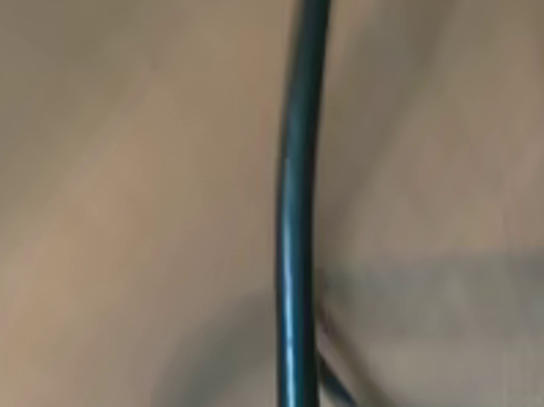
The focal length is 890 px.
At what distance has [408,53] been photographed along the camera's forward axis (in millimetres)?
245

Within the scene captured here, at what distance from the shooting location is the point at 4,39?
0.292m

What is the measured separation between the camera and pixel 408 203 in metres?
0.222

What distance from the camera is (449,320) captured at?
20.1cm

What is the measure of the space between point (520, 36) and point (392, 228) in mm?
62

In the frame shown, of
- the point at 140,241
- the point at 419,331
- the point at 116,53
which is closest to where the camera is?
the point at 419,331

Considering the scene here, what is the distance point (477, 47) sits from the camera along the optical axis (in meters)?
0.235

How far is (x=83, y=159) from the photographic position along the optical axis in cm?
28.6

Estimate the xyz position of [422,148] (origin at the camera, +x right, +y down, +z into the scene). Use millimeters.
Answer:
(39, -14, 227)

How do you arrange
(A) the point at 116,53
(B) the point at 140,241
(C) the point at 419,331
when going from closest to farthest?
1. (C) the point at 419,331
2. (B) the point at 140,241
3. (A) the point at 116,53

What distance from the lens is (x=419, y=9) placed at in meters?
0.251

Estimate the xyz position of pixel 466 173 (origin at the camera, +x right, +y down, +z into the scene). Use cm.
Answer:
(4.8, -0.7, 21.8)

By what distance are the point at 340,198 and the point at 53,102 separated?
12.4cm

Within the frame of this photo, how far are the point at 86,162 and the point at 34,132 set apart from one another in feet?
0.102

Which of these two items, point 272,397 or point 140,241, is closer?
point 272,397

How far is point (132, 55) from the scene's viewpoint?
0.300 m

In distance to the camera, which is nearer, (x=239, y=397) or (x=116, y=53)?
(x=239, y=397)

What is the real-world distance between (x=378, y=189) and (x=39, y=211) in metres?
0.115

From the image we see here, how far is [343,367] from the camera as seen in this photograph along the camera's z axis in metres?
0.208

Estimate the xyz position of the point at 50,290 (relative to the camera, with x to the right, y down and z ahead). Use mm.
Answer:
(-65, 26, 264)

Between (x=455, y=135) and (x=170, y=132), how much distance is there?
9.1 centimetres
